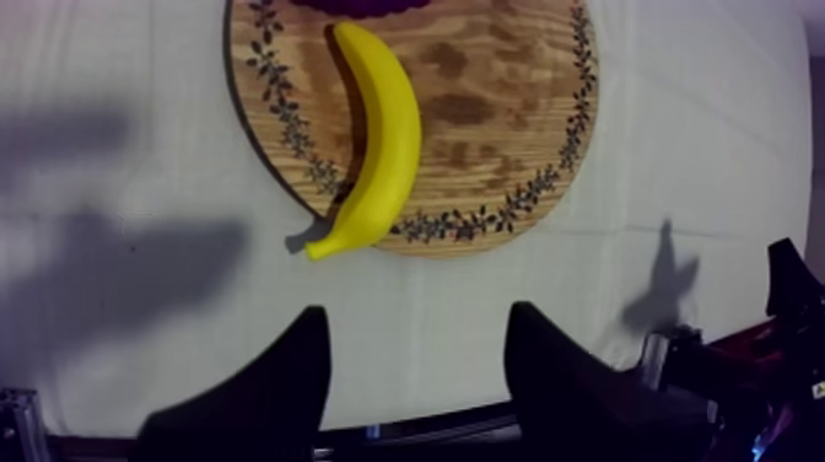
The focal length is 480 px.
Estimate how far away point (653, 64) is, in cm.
48.7
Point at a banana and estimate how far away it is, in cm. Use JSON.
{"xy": [384, 134], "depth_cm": 30.2}
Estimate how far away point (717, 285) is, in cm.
59.0
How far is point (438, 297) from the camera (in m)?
0.371
